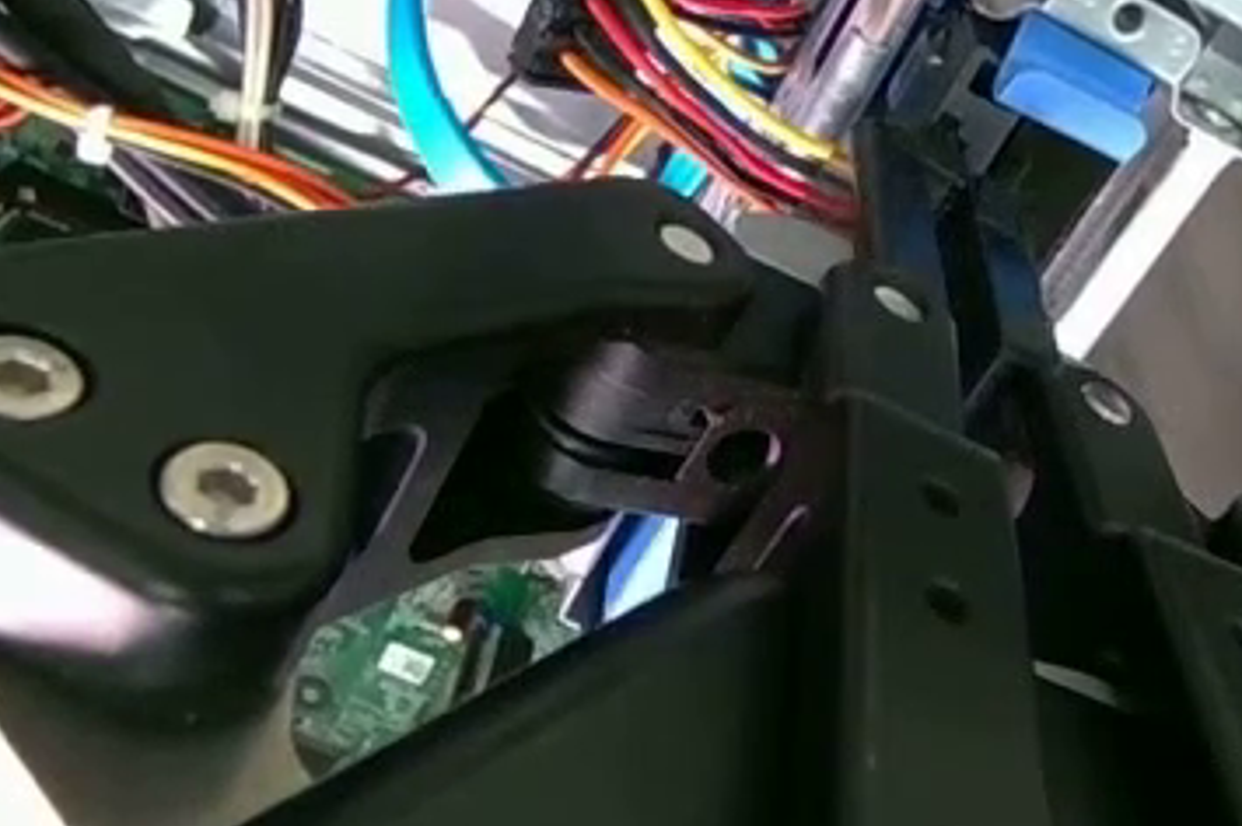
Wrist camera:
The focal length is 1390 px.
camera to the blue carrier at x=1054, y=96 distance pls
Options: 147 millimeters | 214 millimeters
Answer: 147 millimeters
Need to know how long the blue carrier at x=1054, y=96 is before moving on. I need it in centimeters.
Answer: 1.7 centimeters
